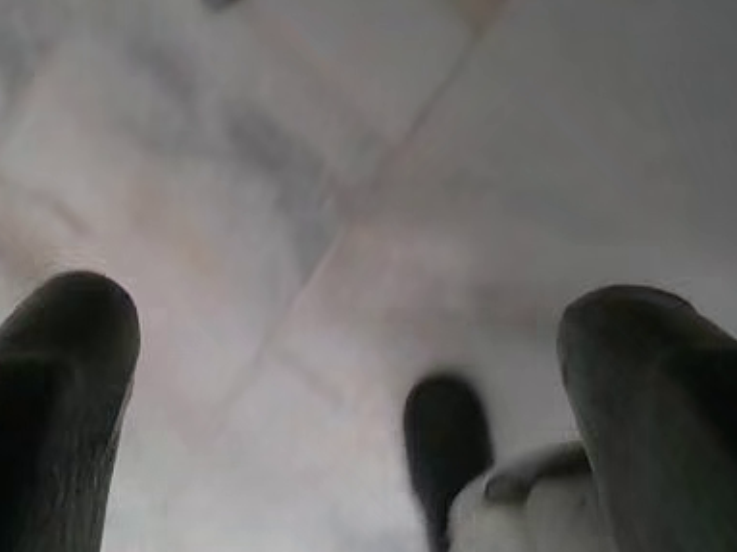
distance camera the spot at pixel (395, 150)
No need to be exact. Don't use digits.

Sixty-two centimetres.

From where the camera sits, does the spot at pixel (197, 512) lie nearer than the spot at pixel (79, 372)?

No.

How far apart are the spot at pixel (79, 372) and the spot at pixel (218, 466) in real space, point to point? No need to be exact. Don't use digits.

Fifty-seven centimetres.

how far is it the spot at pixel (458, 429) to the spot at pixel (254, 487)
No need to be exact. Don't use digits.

Seventeen centimetres.

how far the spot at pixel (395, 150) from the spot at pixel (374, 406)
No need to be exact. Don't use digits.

Twenty centimetres.

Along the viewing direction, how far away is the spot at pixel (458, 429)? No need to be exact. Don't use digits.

Sixty-one centimetres.

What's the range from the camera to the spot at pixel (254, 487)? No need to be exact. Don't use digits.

Sixty-two centimetres.

